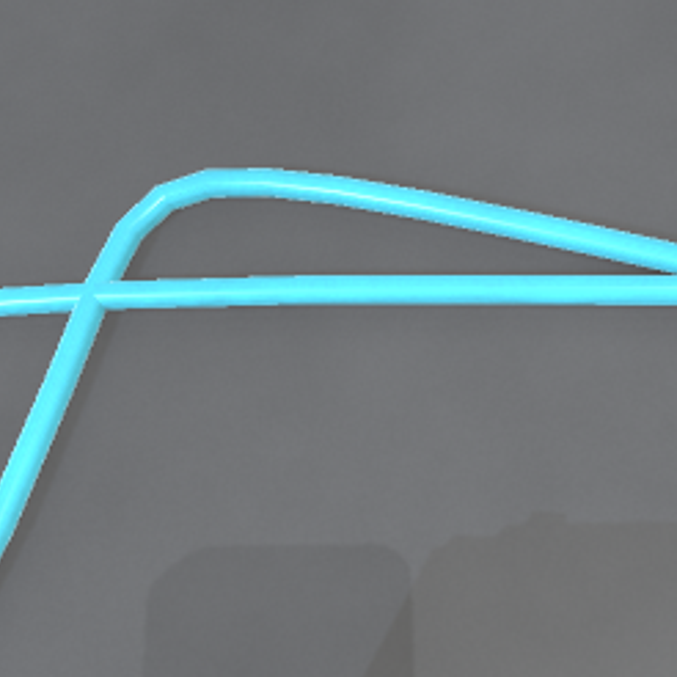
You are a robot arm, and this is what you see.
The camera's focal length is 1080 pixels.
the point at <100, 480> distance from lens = 176 mm
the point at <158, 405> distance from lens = 180 mm
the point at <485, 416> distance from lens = 166 mm
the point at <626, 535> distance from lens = 152 mm
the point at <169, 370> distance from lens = 183 mm
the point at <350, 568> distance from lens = 160 mm
